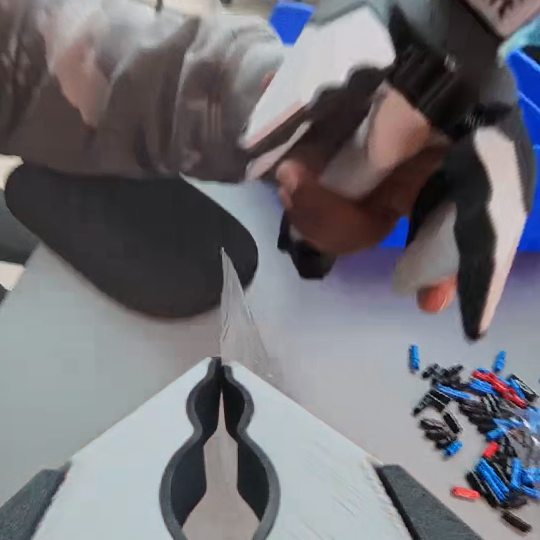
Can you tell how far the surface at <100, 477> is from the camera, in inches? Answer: Approx. 3.3 in
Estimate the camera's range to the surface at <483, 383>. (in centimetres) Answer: Approx. 38.6 cm
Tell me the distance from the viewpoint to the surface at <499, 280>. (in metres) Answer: Approx. 0.202 m
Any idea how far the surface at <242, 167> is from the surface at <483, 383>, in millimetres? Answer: Approx. 220 mm
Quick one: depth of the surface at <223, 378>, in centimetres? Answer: Approx. 12.5 cm
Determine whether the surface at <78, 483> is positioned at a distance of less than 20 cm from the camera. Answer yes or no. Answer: Yes
